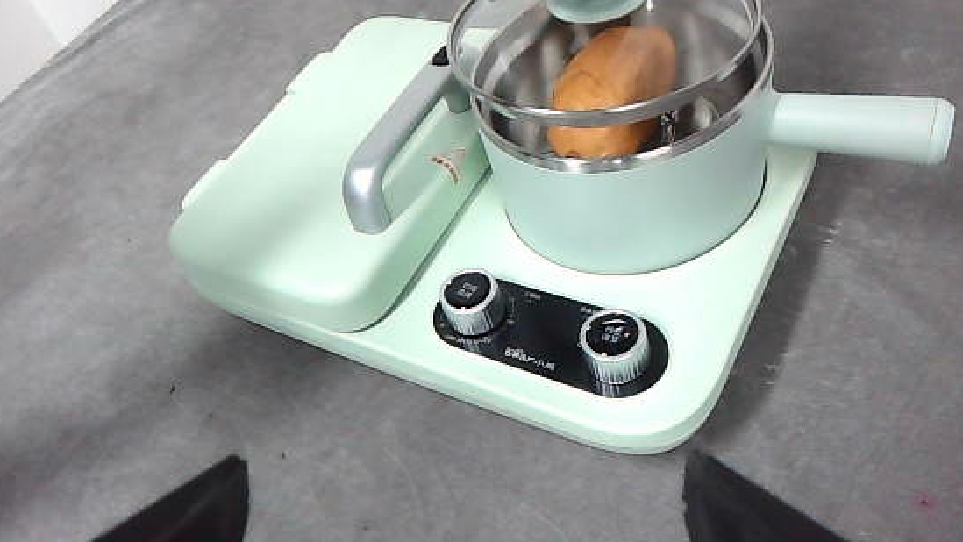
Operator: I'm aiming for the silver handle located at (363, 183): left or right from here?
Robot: left
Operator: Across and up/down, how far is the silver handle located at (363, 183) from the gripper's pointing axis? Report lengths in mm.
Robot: 56 left; 31 down
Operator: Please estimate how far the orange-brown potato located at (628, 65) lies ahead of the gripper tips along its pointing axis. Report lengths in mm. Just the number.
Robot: 320
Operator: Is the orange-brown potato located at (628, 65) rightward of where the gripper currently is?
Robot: yes
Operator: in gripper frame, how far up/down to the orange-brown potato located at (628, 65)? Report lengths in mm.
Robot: 32 up
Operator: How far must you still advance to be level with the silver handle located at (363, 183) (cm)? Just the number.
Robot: 33
